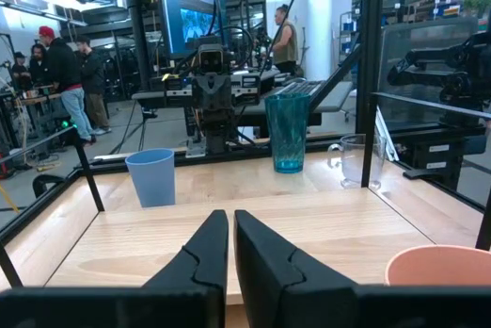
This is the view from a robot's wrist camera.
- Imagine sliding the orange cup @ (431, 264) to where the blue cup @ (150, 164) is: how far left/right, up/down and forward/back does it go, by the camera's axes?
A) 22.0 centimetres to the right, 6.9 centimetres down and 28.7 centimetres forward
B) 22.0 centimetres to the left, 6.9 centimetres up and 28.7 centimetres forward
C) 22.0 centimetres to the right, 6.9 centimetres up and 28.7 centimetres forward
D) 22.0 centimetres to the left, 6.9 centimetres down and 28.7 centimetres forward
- B
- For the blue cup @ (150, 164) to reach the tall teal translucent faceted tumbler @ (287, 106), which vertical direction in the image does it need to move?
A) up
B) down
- A
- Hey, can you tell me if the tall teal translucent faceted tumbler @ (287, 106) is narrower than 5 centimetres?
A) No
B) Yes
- A
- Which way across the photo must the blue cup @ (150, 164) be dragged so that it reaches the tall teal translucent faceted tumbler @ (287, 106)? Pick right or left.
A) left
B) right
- B
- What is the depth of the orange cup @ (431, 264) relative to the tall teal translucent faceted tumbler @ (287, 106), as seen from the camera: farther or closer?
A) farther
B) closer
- B
